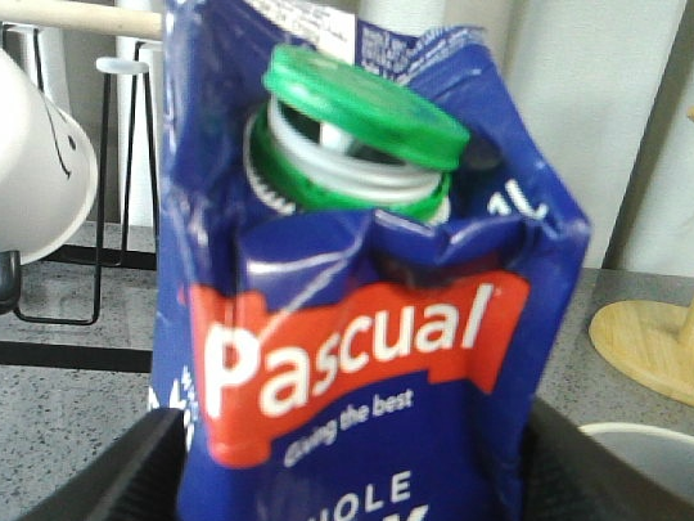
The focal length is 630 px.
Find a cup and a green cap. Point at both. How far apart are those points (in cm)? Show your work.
Cup: pixel (22, 170), depth ≈ 25.9 cm
Green cap: pixel (337, 93), depth ≈ 7.6 cm
Difference across the image ≈ 13.7 cm
Depth difference = 25.9 - 7.6 = 18.3 cm
Straight-line distance = √(difference across the image² + depth difference²) = √(13.7² + 18.3²) = 22.9 cm
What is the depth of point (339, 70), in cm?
8.3
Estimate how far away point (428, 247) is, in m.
0.073
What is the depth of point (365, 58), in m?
0.106
